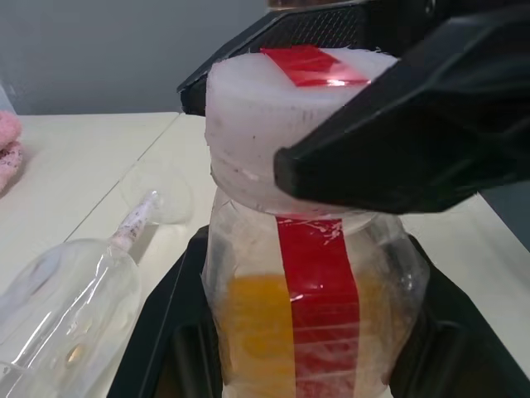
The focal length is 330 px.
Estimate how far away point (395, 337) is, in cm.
6.1
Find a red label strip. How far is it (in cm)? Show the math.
Location: (320, 282)
Edge pixels: (291, 309), (358, 301)
Span in the image = sqrt((358 - 291)**2 + (309 - 301)**2) = 67 px
True span ~ 1.1 cm
Depth = focal length * true span / span in the image = 330 * 1.1 / 67 = 5.4 cm
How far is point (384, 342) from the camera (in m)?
0.061
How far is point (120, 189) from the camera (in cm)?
39.1
